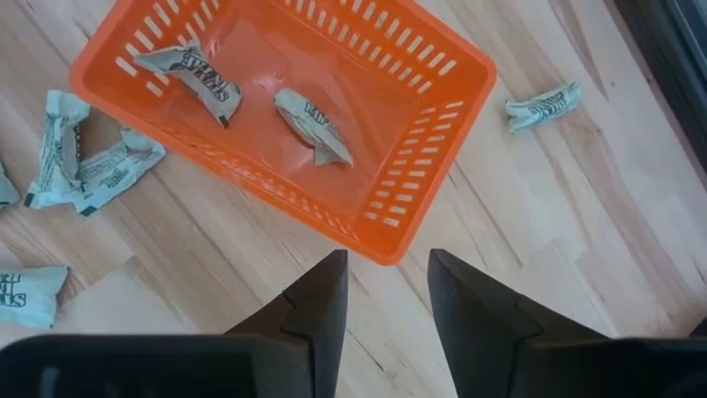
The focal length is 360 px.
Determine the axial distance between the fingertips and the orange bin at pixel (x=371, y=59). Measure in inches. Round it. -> 5
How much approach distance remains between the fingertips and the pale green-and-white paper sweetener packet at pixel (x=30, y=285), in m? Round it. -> 0.05
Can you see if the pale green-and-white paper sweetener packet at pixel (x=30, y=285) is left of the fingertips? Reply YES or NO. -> YES
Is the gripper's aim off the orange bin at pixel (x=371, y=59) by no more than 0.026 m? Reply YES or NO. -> NO
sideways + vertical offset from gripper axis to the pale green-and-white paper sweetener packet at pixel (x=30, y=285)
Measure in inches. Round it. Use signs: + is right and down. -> [-7, 2]
